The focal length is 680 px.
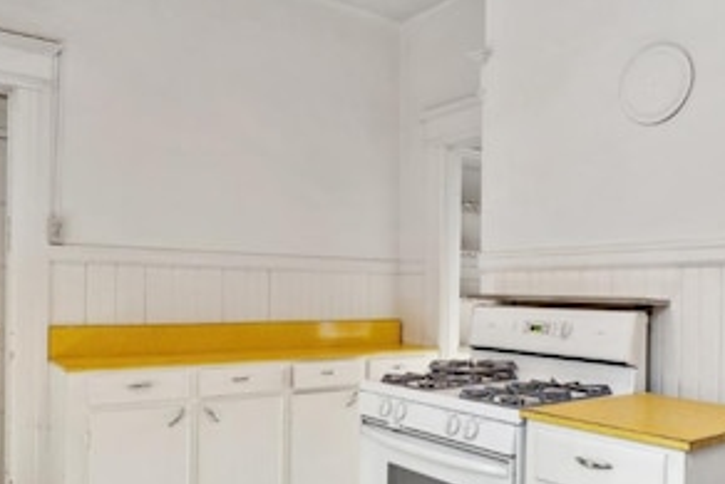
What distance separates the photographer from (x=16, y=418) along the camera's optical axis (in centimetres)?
301

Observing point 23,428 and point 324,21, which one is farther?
point 324,21

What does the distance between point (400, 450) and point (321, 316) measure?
179cm

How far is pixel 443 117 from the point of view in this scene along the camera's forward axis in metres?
3.91

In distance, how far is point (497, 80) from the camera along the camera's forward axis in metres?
3.00

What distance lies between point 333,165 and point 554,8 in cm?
163

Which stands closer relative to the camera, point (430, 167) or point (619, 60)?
point (619, 60)

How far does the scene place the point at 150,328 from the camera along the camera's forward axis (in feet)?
10.9

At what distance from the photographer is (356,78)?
412 cm

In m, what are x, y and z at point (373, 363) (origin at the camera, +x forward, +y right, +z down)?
(3.45, 0.07, 0.64)

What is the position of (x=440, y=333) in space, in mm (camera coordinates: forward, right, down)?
(3890, 463, 545)

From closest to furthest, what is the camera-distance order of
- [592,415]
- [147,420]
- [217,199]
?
[592,415]
[147,420]
[217,199]

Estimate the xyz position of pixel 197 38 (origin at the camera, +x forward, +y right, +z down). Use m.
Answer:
(3.59, -0.81, -1.00)

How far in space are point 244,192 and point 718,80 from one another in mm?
2332

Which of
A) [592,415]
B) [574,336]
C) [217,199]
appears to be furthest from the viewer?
[217,199]

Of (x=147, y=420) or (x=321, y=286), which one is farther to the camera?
(x=321, y=286)

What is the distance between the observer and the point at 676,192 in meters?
2.25

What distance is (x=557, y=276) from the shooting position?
267 cm

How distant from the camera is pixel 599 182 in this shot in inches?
99.0

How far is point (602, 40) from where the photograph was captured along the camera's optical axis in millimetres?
2545

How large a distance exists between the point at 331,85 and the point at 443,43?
68 cm

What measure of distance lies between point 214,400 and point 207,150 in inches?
51.5

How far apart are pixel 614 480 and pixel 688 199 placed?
109 centimetres
